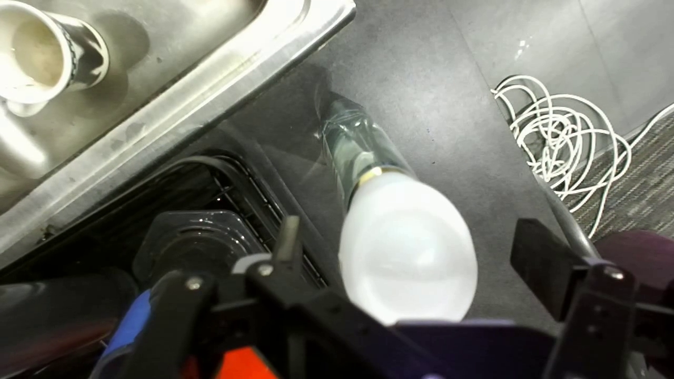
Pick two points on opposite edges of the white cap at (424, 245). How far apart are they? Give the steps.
Real size: about 4.8 cm
Endpoints: (340, 251), (472, 243)
Size in pixels = sqrt((472 - 340)^2 + (251 - 243)^2) = 132 px
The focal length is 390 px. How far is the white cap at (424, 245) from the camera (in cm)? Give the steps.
Depth = focal length * real size / size in pixels = 390 * 4.8 / 132 = 14.2 cm
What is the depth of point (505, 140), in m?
0.357
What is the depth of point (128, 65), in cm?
42.0
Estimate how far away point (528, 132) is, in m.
1.285
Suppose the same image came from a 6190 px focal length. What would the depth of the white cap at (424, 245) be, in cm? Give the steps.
Depth = focal length * real size / size in pixels = 6190 * 4.8 / 132 = 225.1 cm
